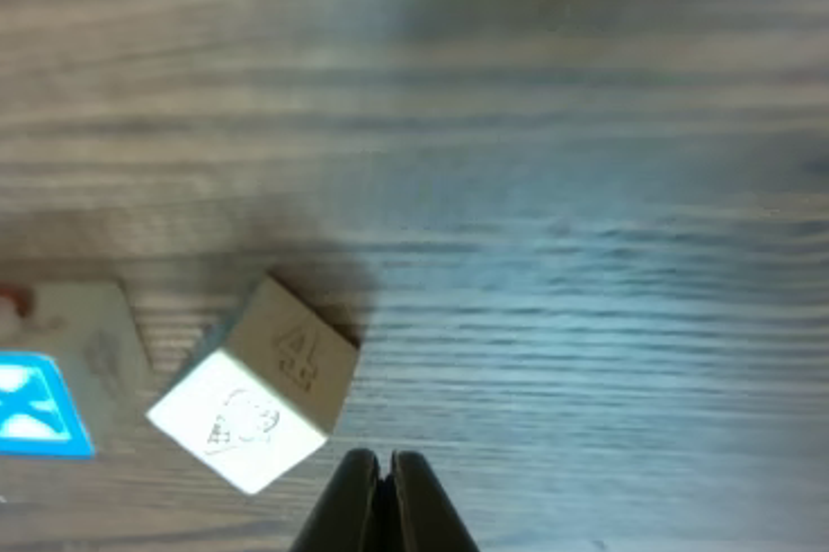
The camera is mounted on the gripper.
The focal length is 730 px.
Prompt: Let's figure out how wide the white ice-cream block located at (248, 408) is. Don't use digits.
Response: three centimetres

